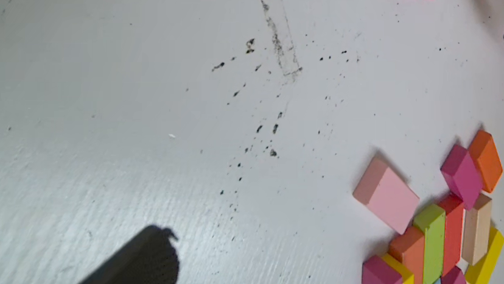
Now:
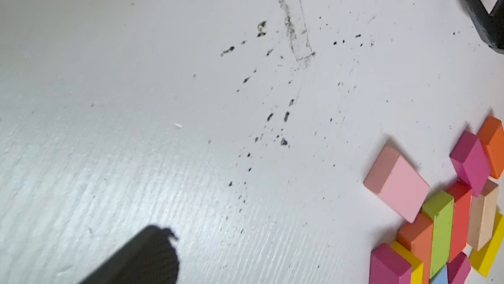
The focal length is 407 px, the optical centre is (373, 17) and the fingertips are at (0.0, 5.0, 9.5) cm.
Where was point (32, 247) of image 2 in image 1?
[37, 247]
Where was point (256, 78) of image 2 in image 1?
[245, 92]
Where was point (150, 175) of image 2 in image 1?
[146, 182]
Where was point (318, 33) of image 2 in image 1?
[304, 49]
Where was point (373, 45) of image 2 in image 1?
[359, 60]
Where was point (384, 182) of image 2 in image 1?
[373, 193]
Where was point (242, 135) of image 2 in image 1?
[233, 146]
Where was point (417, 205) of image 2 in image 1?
[408, 217]
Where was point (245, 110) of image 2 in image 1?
[235, 122]
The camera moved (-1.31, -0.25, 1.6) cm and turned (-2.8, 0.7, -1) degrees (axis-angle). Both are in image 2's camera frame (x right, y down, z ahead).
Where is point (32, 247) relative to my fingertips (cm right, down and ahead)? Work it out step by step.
Match in image 1: (37, 247)
Lens distortion: small
Without the rotation = (37, 247) rotated by (2.8, -0.7, 1) degrees = (34, 218)
Parallax in y = 218 − 247 = -29 px
Pixels from centre = 218 − 17 = 201 px
Depth = (focal length × move down − pixels from centre × move ahead) ÷ parallax = (407 × (-0.25) − 201 × 1.6) ÷ (-29) = (-101.75 − 321.6) ÷ (-29) = -423.35 ÷ (-29) = 14.6 cm
Right of the camera ≈ -12.3 cm
Down from the camera ≈ 7.7 cm
From the fingertips = (right, down, depth) − fingertips = (-12.3, 7.7, 14.6) − (0.0, 5.0, 9.5) = (-12.3, 2.7, 5.1) cm
Between the fingers? no
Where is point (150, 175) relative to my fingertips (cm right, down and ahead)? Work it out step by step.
Match in image 1: (146, 182)
Lens distortion: small
Without the rotation = (146, 182) rotated by (2.8, -0.7, 1) degrees = (141, 156)
Parallax in y = 156 − 175 = -19 px
Pixels from centre = 156 − 17 = 139 px
Depth = (focal length × move down − pixels from centre × move ahead) ÷ parallax = (407 × (-0.25) − 139 × 1.6) ÷ (-19) = (-101.75 − 222.4) ÷ (-19) = -324.15 ÷ (-19) = 17.1 cm
Right of the camera ≈ -9.4 cm
Down from the camera ≈ 6.2 cm
From the fingertips = (right, down, depth) − fingertips = (-9.4, 6.2, 17.1) − (0.0, 5.0, 9.5) = (-9.4, 1.2, 7.6) cm
Between the fingers? no
